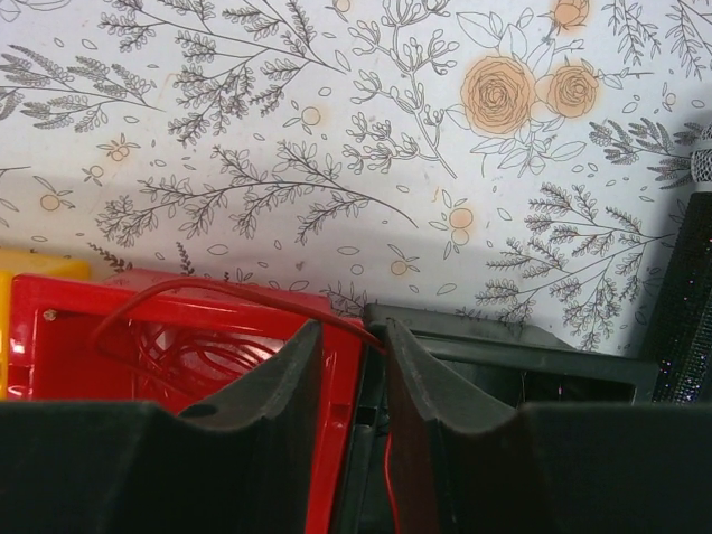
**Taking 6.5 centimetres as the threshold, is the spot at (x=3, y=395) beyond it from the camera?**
Yes

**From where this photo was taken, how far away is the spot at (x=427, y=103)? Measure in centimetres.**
22 centimetres

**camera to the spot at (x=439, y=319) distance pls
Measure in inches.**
9 inches

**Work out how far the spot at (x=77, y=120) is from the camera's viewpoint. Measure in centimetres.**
21 centimetres

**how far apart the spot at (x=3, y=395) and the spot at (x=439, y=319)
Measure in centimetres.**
18 centimetres

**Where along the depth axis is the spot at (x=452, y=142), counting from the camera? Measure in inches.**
9 inches

